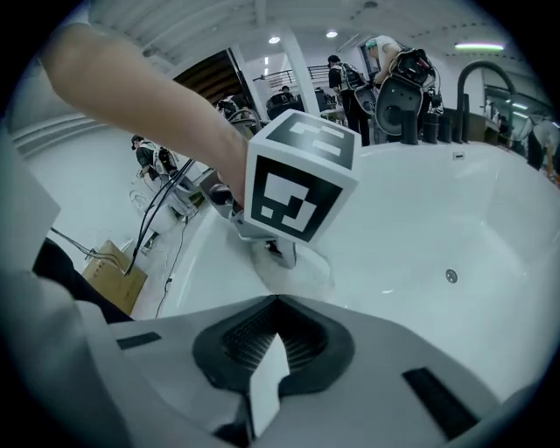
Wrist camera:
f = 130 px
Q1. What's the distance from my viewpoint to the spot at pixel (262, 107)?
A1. 81.7 in, roughly.

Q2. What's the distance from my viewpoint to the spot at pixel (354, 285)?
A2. 15.5 in, roughly.

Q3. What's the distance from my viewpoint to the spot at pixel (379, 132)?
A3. 73.0 in, roughly.

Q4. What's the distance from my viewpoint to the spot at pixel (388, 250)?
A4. 12.6 in, roughly.

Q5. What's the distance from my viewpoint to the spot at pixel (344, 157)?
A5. 3.1 in, roughly.

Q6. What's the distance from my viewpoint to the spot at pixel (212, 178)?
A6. 6.0 in, roughly.

